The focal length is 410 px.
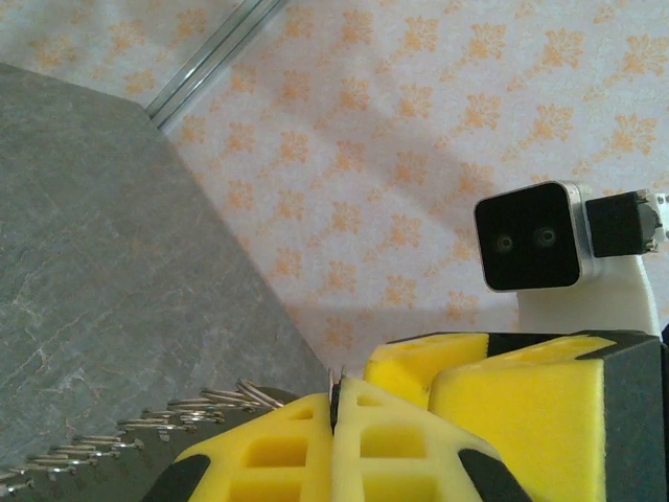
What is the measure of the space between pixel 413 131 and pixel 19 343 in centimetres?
52.3

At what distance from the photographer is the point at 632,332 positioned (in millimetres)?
130

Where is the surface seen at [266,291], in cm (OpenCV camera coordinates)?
(-9.8, 6.1, 63.6)

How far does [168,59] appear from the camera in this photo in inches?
24.95

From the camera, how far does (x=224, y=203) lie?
2.327 ft

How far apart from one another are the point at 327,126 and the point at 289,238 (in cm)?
19.0

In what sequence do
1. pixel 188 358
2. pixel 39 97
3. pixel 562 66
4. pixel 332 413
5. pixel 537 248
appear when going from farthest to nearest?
pixel 562 66, pixel 39 97, pixel 188 358, pixel 537 248, pixel 332 413

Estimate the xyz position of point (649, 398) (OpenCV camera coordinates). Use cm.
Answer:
(8.0, 3.7, 10.2)

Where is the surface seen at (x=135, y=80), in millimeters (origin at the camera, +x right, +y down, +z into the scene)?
(-299, -265, 628)

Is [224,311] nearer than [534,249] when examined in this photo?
No

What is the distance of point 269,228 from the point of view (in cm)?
68.9

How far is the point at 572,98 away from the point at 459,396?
1.902 ft

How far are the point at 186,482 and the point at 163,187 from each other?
57.9cm

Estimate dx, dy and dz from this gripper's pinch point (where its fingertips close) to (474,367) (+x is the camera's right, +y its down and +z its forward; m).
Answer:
(0.033, -0.008, 0.003)

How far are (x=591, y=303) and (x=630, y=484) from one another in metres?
0.083

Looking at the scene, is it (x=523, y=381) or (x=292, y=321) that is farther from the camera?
(x=292, y=321)

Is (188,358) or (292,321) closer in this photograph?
(188,358)

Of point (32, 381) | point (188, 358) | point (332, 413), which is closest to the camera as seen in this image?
point (332, 413)

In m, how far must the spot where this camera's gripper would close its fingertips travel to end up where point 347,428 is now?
0.024

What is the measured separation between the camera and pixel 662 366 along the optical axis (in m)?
0.109

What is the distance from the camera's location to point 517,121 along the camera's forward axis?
55.9cm

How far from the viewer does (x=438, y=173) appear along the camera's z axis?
597 mm

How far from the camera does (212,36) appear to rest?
0.642 m

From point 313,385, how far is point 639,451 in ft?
1.688

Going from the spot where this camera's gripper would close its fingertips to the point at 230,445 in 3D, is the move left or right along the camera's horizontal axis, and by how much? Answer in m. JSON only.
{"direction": "left", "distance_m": 0.017}

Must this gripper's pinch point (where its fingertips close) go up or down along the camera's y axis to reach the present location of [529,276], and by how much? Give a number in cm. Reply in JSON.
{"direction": "up", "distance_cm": 2.5}

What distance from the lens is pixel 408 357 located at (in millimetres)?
128
